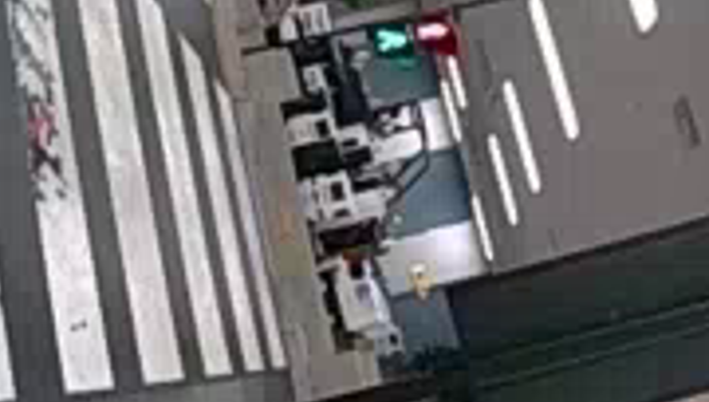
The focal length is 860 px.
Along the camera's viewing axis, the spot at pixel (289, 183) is 307.6 in out.
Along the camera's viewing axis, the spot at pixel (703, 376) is 68.5 in out.
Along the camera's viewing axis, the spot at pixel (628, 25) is 195.7 in out.
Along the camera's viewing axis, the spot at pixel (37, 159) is 111.3 in out.
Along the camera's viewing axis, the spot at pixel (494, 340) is 67.7 in out.
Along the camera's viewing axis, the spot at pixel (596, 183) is 256.8 in out.
